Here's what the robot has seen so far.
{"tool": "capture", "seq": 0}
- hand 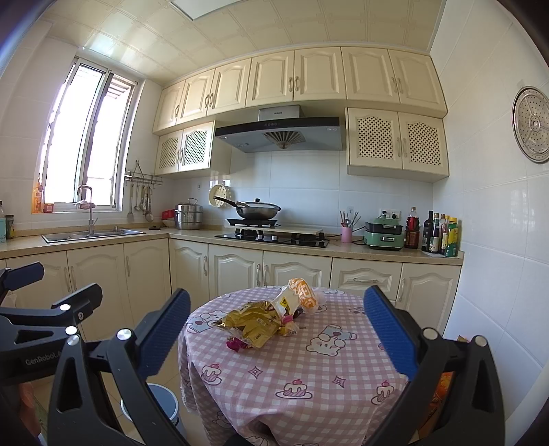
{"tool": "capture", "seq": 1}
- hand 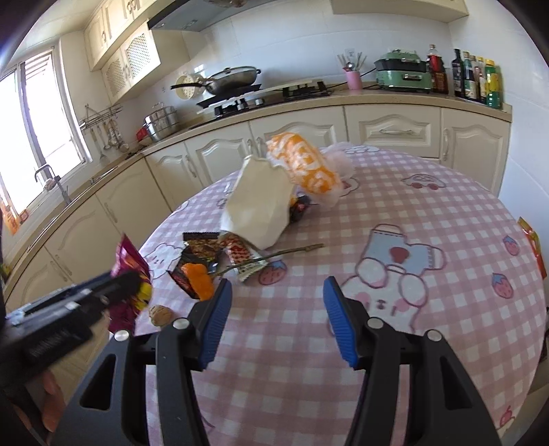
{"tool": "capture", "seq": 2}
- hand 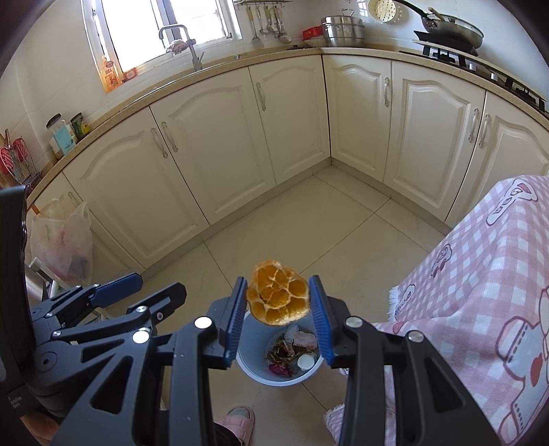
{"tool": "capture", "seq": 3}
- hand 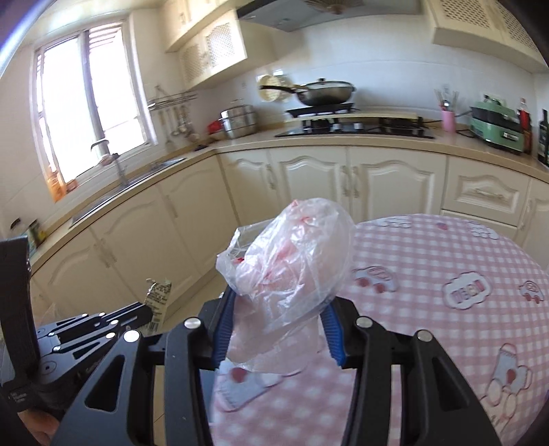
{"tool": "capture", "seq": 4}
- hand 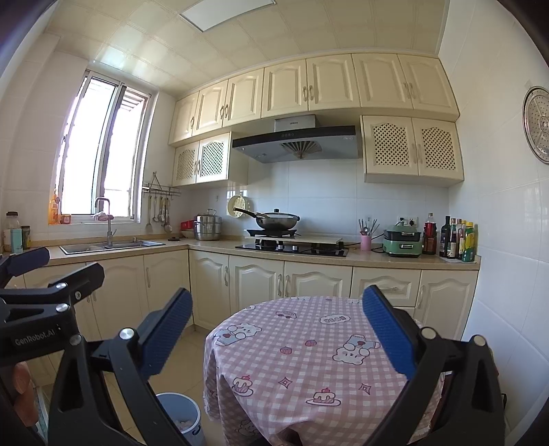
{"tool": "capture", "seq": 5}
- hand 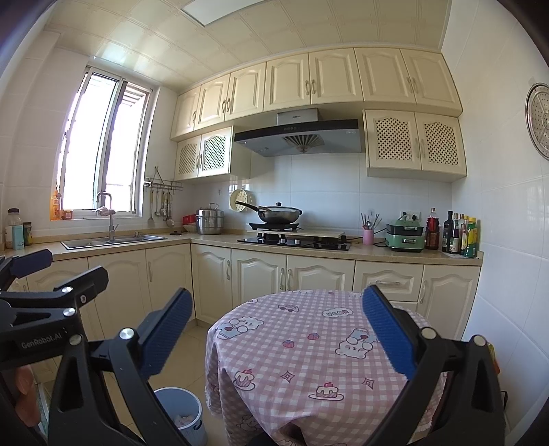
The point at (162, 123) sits 1.78 m from the camera.
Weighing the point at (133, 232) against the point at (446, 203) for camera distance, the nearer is the point at (446, 203).
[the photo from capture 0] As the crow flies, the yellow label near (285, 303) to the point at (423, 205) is 1.57 m.
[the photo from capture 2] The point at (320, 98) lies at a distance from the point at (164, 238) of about 1.10 m.
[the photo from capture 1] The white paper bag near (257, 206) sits 0.21 m from the camera.
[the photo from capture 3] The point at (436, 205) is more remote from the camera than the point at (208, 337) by 0.58 m.
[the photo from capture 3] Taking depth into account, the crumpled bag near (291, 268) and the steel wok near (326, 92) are 1.07 m apart.
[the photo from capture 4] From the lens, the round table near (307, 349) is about 0.42 m away.
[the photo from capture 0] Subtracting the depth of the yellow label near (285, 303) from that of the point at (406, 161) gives 0.72 m.
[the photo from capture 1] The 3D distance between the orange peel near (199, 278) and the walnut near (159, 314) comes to 0.06 m.
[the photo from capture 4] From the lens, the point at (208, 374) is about 0.45 m away.
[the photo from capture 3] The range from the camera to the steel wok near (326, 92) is 0.88 m.
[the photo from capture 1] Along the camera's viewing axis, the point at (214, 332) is 0.08 m out.
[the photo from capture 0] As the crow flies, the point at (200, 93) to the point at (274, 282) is 1.73 m.
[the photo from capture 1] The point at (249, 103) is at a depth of 1.00 m.
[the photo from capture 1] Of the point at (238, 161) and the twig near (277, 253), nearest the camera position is the twig near (277, 253).
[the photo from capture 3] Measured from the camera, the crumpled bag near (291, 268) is 0.10 m away.
